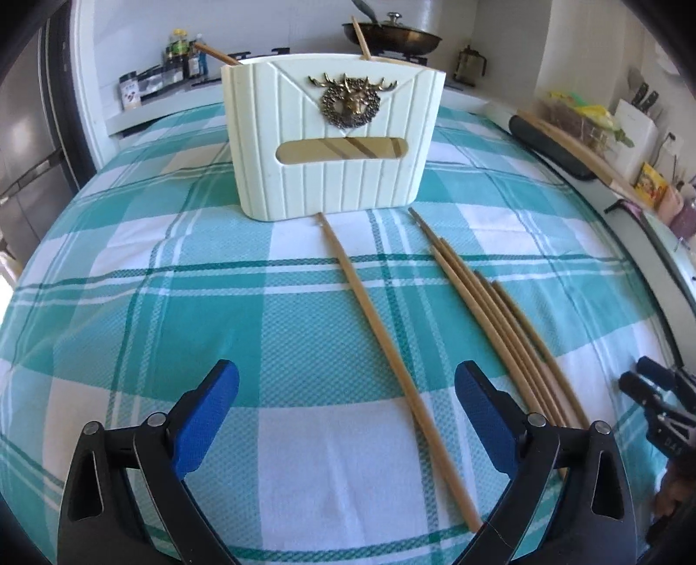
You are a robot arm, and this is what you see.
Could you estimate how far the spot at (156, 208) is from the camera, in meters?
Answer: Approximately 0.216 m.
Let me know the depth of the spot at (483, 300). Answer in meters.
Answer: Depth: 0.166 m.
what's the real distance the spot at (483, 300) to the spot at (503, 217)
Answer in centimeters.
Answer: roughly 13.4 cm
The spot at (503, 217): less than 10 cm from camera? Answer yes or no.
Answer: no
